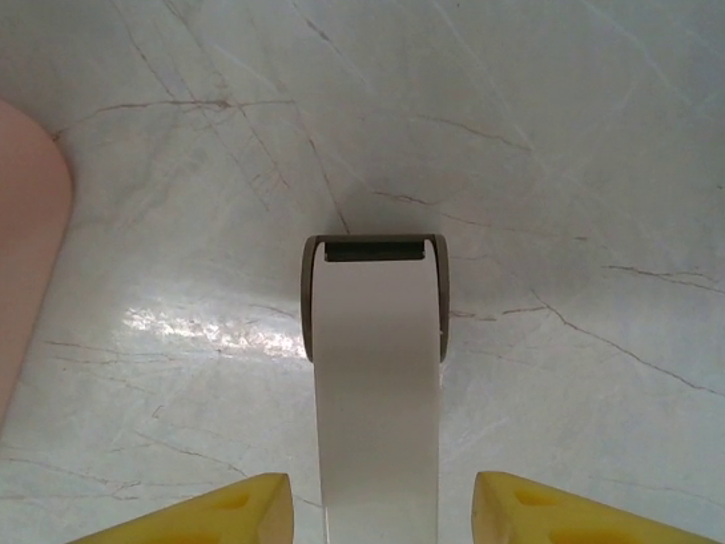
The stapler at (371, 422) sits 14 mm from the gripper's fingertips.
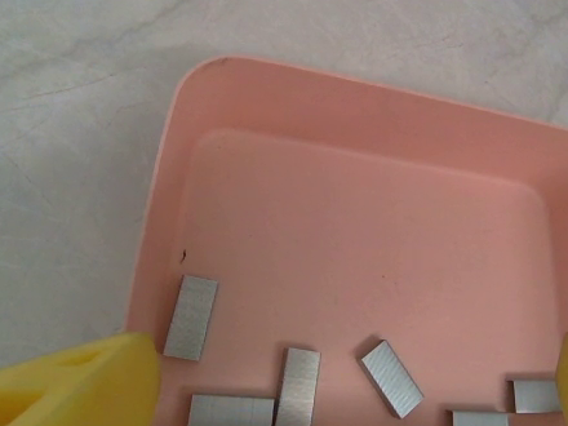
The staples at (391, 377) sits 103 mm from the gripper's fingertips.
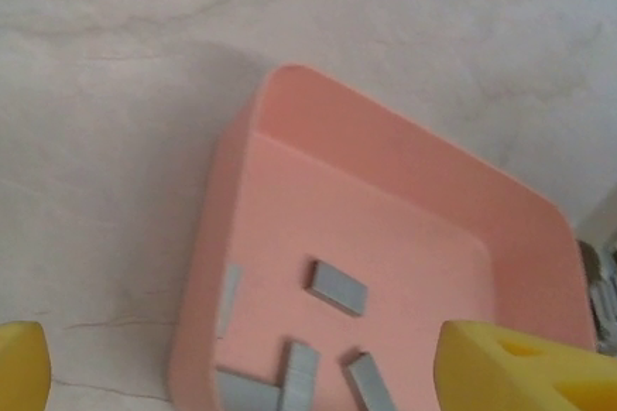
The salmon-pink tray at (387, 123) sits 154 mm from the gripper's fingertips.
